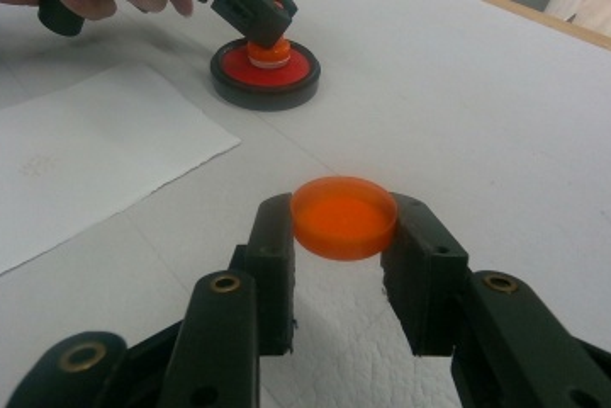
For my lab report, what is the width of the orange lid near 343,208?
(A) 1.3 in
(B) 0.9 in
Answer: B
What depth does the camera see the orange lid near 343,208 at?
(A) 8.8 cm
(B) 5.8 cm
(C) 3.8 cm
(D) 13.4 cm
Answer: A
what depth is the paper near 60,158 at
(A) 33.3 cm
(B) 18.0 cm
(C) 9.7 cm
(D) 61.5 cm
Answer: B
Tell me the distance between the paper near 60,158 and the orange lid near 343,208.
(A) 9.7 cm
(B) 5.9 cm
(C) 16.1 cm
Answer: C
